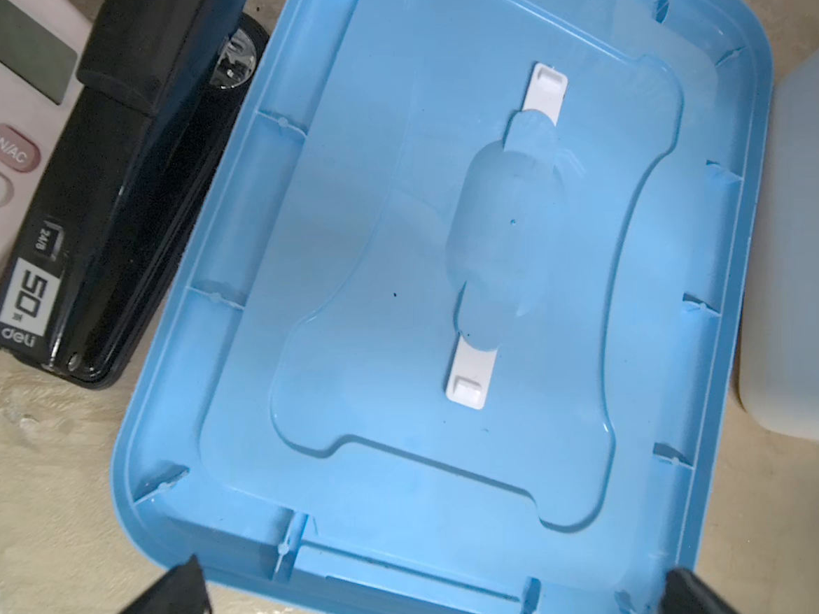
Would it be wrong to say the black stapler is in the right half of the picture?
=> Yes
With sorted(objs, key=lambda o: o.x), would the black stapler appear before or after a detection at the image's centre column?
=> Before
